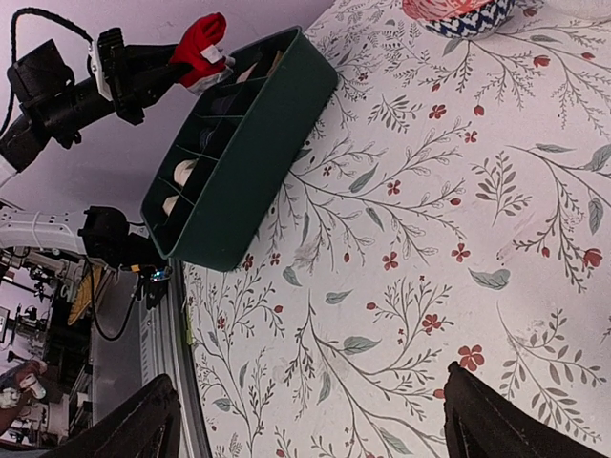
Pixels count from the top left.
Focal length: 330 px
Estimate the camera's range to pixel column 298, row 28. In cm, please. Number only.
32.4
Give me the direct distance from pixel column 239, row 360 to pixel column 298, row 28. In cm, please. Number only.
36.7
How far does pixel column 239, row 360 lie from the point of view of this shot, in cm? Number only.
30.7
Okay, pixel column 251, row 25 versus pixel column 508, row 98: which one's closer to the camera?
pixel column 508, row 98
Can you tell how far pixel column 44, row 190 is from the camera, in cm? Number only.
59.6
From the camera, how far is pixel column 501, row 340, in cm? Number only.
15.8
